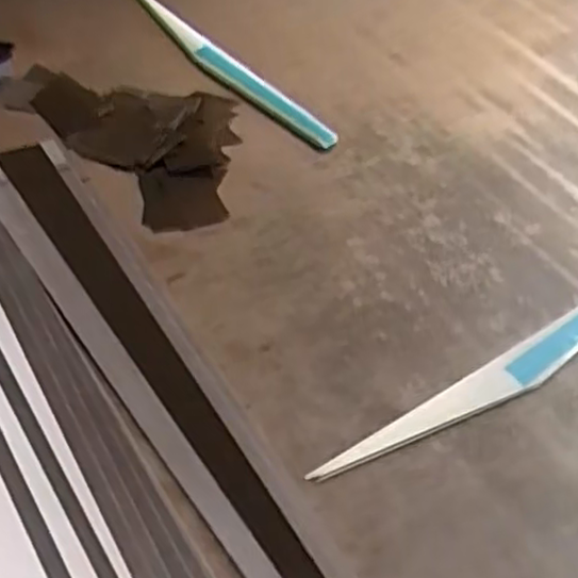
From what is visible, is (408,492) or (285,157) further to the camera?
(285,157)

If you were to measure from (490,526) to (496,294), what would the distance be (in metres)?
0.231

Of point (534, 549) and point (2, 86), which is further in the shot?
point (2, 86)

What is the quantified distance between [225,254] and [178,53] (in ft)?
1.141

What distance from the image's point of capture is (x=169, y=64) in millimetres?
909

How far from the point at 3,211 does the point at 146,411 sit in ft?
0.819

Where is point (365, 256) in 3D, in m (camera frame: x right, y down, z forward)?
(0.067, -0.029, 0.693)

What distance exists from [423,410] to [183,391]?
0.188 meters

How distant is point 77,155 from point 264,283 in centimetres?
24.9

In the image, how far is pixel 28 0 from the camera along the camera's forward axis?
3.155ft

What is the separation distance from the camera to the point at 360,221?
0.741 meters

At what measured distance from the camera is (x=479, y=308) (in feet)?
2.291

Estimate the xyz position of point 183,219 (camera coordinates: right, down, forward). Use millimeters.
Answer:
(-101, -66, 719)

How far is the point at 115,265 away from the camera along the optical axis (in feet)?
2.170

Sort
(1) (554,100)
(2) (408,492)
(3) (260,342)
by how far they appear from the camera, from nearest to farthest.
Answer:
(2) (408,492)
(3) (260,342)
(1) (554,100)

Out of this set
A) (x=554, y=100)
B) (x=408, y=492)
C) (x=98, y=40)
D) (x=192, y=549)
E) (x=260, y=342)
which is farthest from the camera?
(x=98, y=40)

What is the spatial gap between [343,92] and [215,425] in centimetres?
56.8

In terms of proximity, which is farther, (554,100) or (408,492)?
(554,100)

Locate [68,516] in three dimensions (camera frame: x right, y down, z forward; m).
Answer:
(-0.152, 0.157, 0.509)

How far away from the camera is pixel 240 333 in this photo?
630 mm

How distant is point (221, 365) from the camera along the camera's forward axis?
0.607 metres

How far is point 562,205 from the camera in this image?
79.3cm

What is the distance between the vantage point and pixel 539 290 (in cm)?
71.3
